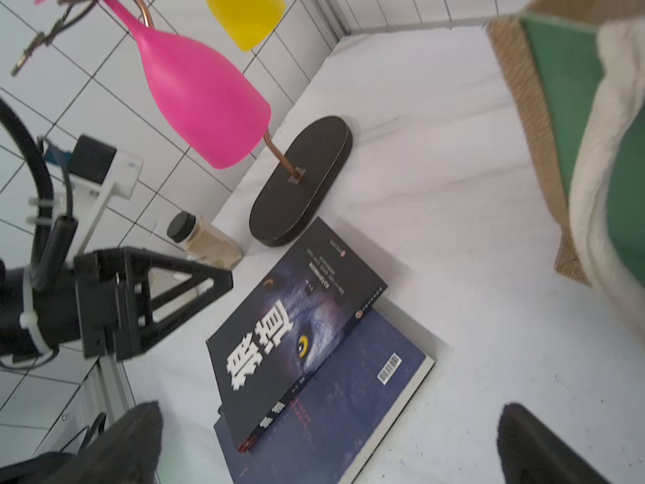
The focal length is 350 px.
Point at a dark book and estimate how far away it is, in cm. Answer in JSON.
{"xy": [309, 300], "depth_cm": 37.3}
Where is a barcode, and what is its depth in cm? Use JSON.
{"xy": [391, 364], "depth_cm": 30.6}
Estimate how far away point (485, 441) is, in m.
0.262
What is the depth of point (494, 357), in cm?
28.5
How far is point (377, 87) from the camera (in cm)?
55.9
